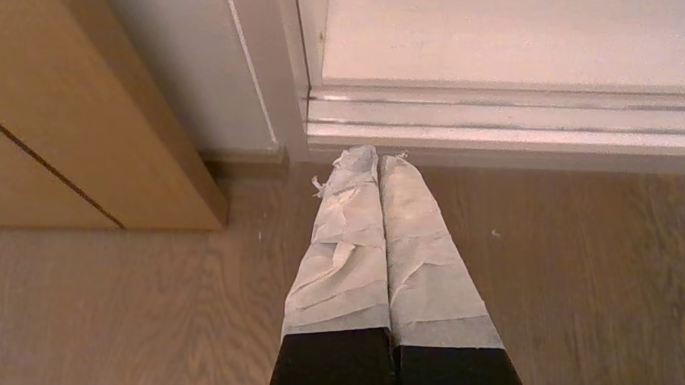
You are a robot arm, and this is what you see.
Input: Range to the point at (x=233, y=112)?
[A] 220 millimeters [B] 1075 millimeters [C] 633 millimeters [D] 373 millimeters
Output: [C] 633 millimeters
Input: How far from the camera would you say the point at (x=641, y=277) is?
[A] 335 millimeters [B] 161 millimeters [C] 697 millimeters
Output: [C] 697 millimeters
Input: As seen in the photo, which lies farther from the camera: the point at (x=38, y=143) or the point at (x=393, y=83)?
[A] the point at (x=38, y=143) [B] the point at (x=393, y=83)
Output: [B] the point at (x=393, y=83)
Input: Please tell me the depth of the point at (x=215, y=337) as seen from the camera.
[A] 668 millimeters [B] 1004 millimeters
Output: [A] 668 millimeters
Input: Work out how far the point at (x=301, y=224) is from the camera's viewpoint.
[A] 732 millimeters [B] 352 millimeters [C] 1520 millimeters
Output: [A] 732 millimeters
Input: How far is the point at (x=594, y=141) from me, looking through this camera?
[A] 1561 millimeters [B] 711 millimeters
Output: [B] 711 millimeters
